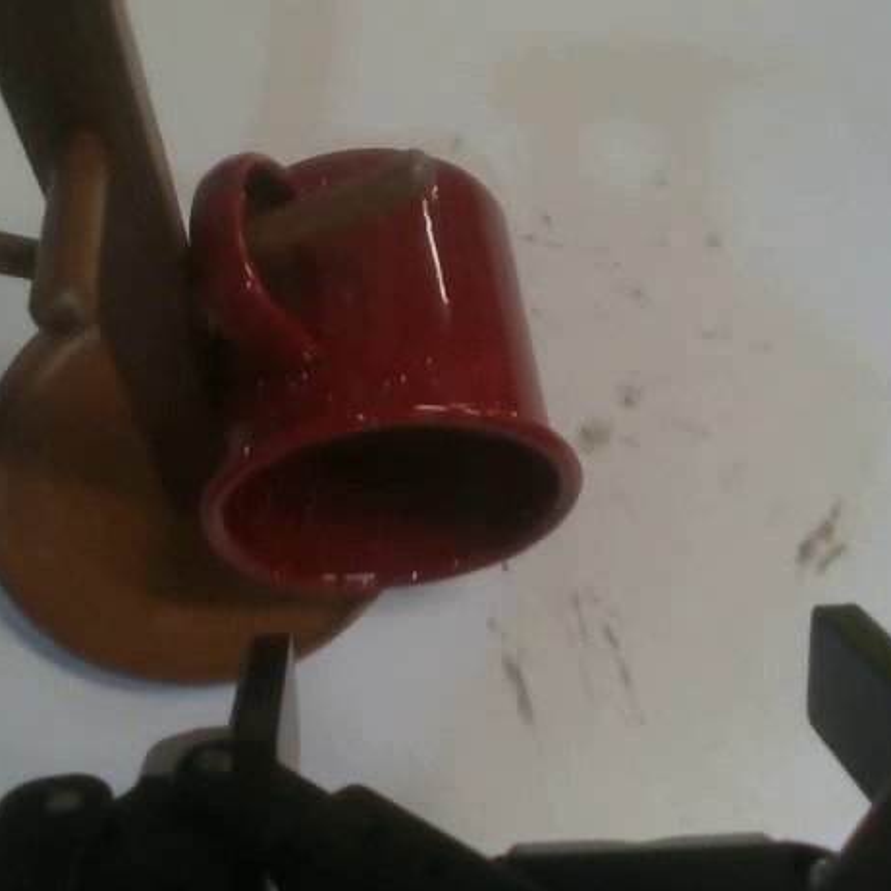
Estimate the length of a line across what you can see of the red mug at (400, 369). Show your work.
Actual size: about 8.1 cm
Edge pixels: (220, 377), (532, 364)
Size in pixels = sqrt((532 - 220)^2 + (377 - 364)^2) = 312 px
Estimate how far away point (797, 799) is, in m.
0.35
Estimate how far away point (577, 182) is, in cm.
44.2
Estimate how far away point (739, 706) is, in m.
0.36
